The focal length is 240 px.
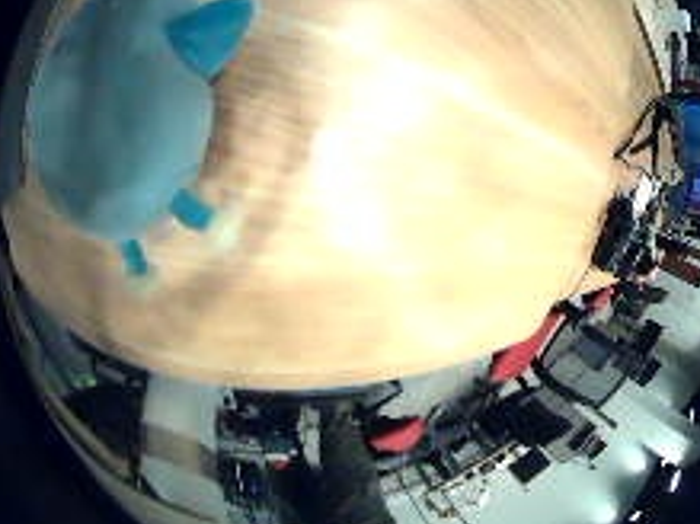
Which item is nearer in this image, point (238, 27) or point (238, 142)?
point (238, 27)

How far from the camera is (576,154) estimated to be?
0.186 meters

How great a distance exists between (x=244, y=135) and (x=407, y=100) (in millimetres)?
108

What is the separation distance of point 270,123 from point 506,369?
1.421 metres

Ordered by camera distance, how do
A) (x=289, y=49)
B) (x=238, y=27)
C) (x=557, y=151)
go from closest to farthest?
(x=238, y=27)
(x=289, y=49)
(x=557, y=151)

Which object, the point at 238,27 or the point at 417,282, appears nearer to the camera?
the point at 238,27

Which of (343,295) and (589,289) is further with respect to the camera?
(589,289)

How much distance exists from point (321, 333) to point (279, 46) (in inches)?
8.80

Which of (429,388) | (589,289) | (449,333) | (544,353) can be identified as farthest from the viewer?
(429,388)

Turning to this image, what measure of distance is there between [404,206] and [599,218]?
522mm

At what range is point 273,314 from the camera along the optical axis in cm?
20.8

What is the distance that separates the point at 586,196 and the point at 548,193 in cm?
11.8

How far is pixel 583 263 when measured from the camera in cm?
40.2

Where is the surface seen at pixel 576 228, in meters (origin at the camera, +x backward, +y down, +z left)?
(-0.261, -0.025, -0.340)

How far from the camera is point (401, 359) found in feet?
0.935

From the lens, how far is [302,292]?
0.660 ft

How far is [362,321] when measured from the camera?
0.233m

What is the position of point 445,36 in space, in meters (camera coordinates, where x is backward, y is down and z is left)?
(-0.106, -0.153, -0.057)

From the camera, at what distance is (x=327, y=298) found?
0.210 meters

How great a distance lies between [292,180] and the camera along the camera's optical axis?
0.498ft

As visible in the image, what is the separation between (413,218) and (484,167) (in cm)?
7.9

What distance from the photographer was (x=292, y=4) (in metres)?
0.089

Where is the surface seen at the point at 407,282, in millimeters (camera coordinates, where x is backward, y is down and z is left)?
(-220, 20, -51)
